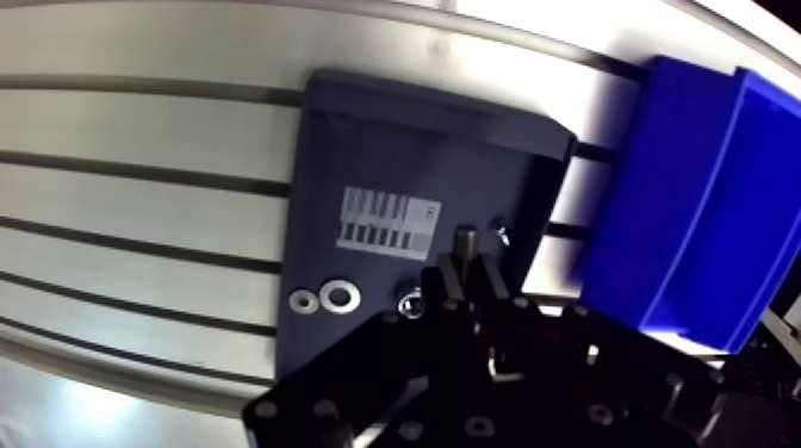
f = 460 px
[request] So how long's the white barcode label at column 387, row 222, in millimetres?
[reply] 51 mm, roughly.
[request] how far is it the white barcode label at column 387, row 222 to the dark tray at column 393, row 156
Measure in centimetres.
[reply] 3.6 cm
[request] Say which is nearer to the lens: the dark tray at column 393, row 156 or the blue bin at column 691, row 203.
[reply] The blue bin is the nearer one.
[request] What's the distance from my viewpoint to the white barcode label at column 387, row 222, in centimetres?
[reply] It's 24.1 cm away.
